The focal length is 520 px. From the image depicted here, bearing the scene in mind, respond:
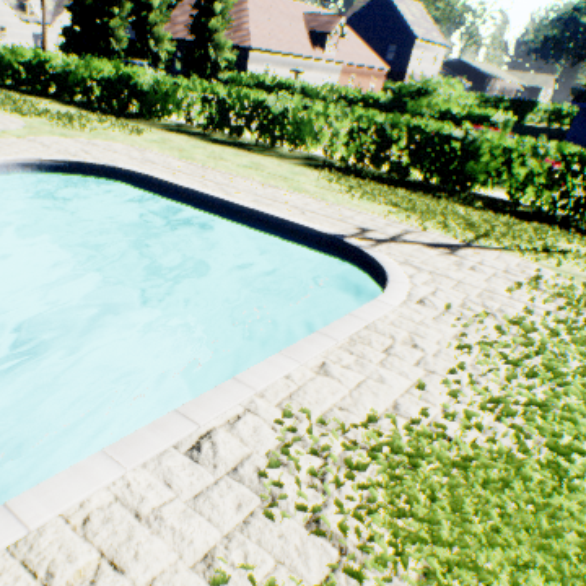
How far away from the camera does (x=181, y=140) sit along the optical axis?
749 inches

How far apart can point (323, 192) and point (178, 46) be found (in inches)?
1507

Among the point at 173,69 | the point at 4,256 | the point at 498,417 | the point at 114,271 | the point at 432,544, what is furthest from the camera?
the point at 173,69

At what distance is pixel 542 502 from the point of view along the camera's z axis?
4.34 metres

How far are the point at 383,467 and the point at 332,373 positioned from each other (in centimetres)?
153

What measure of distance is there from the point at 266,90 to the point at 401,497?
38529 mm

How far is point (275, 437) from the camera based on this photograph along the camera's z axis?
4.46m

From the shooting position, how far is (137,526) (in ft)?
10.6

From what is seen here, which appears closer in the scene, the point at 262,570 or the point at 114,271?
the point at 262,570

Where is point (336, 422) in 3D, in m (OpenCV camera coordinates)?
(0.38, 1.21, 4.87)

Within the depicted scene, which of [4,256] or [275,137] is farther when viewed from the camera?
[275,137]

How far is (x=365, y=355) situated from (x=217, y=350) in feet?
19.8

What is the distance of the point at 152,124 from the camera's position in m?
21.8

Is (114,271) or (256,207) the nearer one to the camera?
(256,207)

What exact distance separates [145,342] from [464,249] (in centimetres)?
693

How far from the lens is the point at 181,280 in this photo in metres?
13.3

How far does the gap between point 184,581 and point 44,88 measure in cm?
2831

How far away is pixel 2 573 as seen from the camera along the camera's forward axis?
8.75ft

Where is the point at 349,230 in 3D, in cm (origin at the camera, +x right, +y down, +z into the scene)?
(107, -124, 1138)

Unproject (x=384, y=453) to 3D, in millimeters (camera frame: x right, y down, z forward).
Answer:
(770, 1393, 4539)

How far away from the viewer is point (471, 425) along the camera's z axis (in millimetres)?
5222

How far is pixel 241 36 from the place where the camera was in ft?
144

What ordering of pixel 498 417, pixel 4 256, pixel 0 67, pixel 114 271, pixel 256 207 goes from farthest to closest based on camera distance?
pixel 0 67 → pixel 114 271 → pixel 4 256 → pixel 256 207 → pixel 498 417
